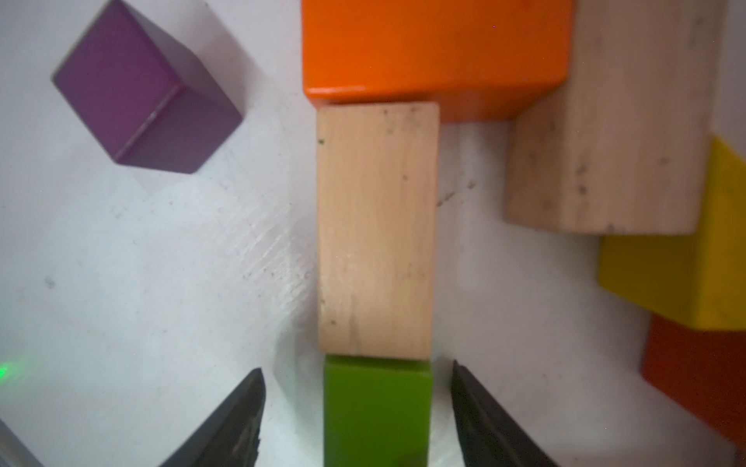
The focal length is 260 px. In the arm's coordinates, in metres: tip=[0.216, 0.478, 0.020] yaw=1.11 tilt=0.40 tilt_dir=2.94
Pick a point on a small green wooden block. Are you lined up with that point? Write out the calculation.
Small green wooden block: at (377, 391)
Where the gripper would land: (363, 382)
Offset right in the picture ≈ 0.007 m
Offset up in the picture ≈ 0.013 m (measured parallel to the ground, though from here the point appears below the landing spot)
Picture right, in the arm's axes = (cos(yaw), sin(yaw)) = (cos(1.11), sin(1.11)) = (0.445, 0.896)
Picture up, in the arm's axes = (-sin(yaw), cos(yaw)) = (-0.896, 0.445)
Move = offset right · picture right + offset up · picture up = 0.007 · (0.445, 0.896) + 0.013 · (-0.896, 0.445) = (-0.009, 0.012) m
Goal = tip + move = (0.216, 0.478) + (-0.009, 0.012) = (0.207, 0.490) m
Distance to move = √((-0.009)² + 0.012²) = 0.015 m
Lined up (within 0.02 m)? 0.015 < 0.02, so yes
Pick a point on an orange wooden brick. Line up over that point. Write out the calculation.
Orange wooden brick: at (478, 55)
Where the gripper would land: (363, 382)
Offset right in the picture ≈ 0.029 m
Offset up in the picture ≈ 0.090 m
Picture right, in the arm's axes = (cos(yaw), sin(yaw)) = (cos(1.11), sin(1.11)) = (0.445, 0.896)
Picture up, in the arm's axes = (-sin(yaw), cos(yaw)) = (-0.896, 0.445)
Move = offset right · picture right + offset up · picture up = 0.029 · (0.445, 0.896) + 0.090 · (-0.896, 0.445) = (-0.068, 0.066) m
Goal = tip + move = (0.216, 0.478) + (-0.068, 0.066) = (0.148, 0.544) m
Distance to move = √((-0.068)² + 0.066²) = 0.095 m
Already lined up (within 0.02 m)? 0.095 ≥ 0.02, so no
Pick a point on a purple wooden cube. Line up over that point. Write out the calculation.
Purple wooden cube: at (143, 94)
Where the gripper would land: (363, 382)
Offset right in the picture ≈ -0.055 m
Offset up in the picture ≈ 0.086 m
Picture right, in the arm's axes = (cos(yaw), sin(yaw)) = (cos(1.11), sin(1.11)) = (0.445, 0.896)
Picture up, in the arm's axes = (-sin(yaw), cos(yaw)) = (-0.896, 0.445)
Move = offset right · picture right + offset up · picture up = -0.055 · (0.445, 0.896) + 0.086 · (-0.896, 0.445) = (-0.102, -0.011) m
Goal = tip + move = (0.216, 0.478) + (-0.102, -0.011) = (0.114, 0.467) m
Distance to move = √((-0.102)² + (-0.011)²) = 0.103 m
Already lined up (within 0.02 m)? 0.103 ≥ 0.02, so no
